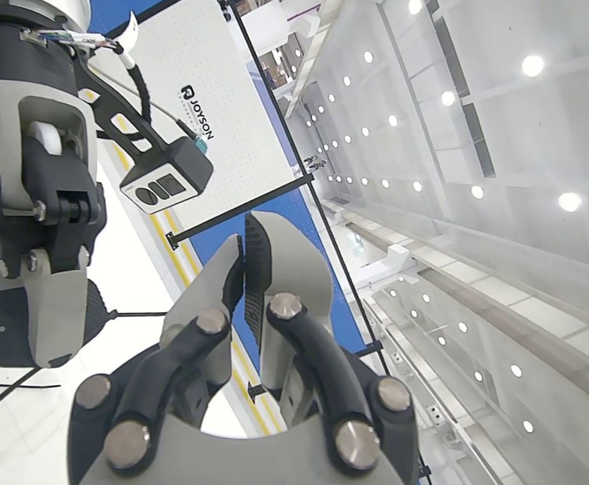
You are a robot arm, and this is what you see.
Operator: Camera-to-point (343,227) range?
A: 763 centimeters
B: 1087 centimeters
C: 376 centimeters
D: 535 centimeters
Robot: D
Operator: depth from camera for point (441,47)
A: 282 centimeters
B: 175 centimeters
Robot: A
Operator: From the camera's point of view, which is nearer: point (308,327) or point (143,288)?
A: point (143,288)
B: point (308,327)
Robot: B
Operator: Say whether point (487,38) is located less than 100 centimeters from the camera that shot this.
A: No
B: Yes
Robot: A
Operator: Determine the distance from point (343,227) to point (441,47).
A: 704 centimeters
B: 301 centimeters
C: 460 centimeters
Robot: B
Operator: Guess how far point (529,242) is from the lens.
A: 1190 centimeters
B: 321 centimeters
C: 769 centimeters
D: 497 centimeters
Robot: B
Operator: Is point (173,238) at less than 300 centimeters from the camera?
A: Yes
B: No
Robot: A
